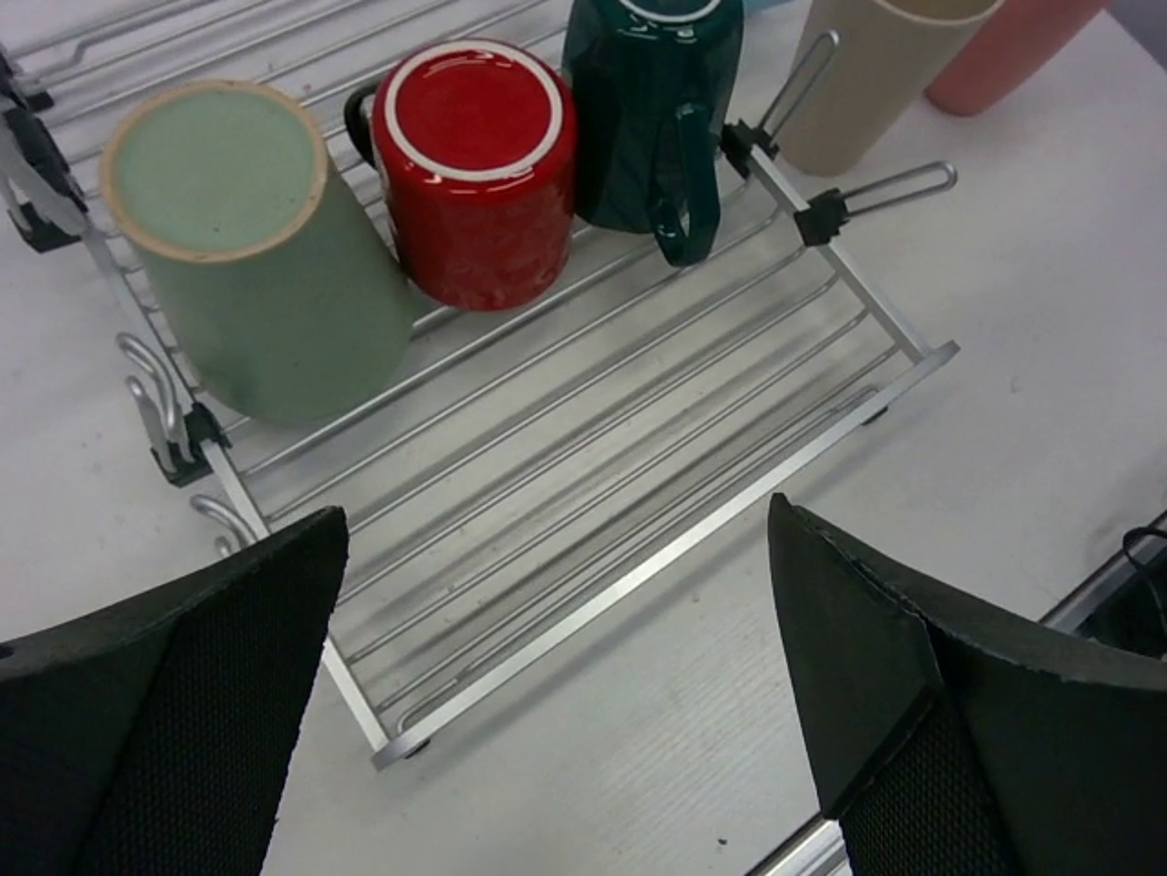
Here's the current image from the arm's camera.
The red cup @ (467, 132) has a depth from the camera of 27.6 cm.
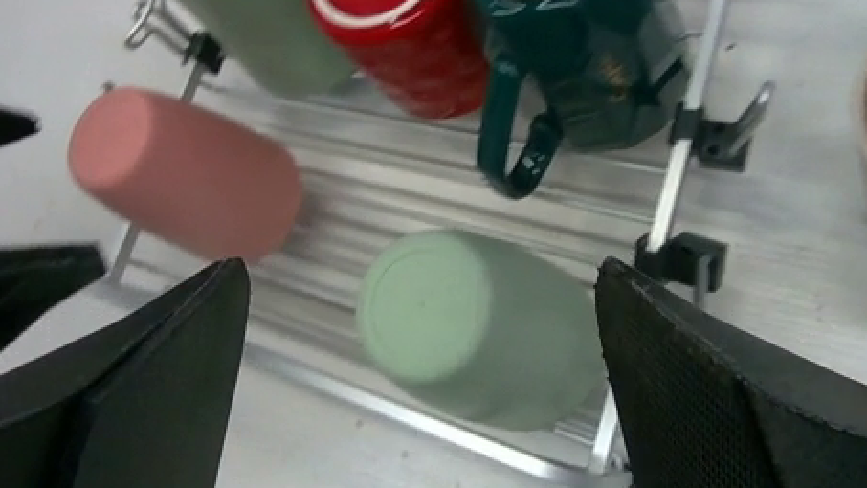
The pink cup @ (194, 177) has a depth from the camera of 35.5 cm.
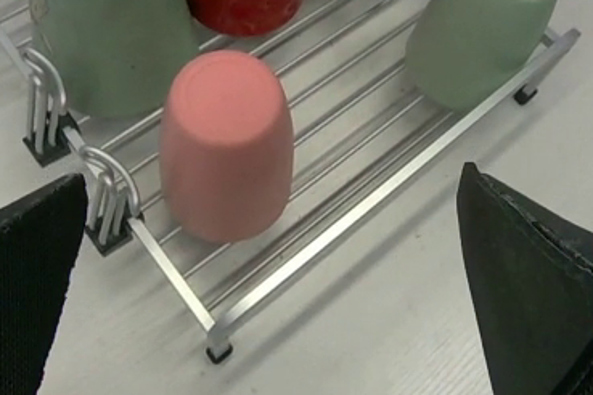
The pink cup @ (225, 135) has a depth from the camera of 28.0 cm.
